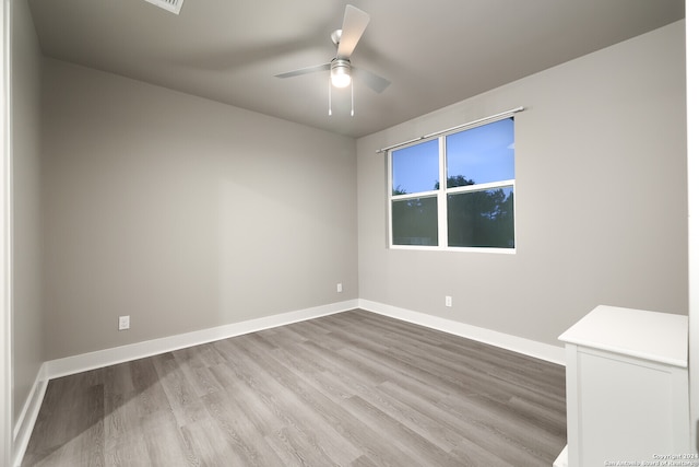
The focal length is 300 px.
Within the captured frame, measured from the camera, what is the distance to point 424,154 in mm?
3893

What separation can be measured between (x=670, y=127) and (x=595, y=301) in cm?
138

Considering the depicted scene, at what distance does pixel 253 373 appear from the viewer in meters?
2.53

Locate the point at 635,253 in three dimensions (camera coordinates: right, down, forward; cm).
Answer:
(218, 15, 231)

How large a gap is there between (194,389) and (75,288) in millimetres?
1406

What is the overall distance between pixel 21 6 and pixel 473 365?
400 centimetres

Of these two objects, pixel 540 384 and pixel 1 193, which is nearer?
pixel 1 193

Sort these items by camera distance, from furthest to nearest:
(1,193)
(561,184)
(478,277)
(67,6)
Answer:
(478,277)
(561,184)
(67,6)
(1,193)

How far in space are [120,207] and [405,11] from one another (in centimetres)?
288

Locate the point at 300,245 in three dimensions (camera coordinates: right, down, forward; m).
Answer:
(-0.65, 0.16, 4.05)

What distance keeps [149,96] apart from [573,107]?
153 inches

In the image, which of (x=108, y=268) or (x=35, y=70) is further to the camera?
(x=108, y=268)

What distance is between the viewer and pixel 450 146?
357 cm

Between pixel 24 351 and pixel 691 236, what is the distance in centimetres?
304

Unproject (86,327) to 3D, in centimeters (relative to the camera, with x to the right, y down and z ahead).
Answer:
(-227, 81, 262)

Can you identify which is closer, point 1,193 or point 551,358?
point 1,193

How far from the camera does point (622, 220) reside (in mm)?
2361

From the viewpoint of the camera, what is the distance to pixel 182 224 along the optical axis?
3.13 meters

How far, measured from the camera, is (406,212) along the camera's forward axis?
13.5ft

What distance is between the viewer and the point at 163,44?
2.33 meters

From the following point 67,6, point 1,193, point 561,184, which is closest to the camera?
point 1,193

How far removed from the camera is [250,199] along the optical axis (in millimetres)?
3615

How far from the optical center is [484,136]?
10.7 feet
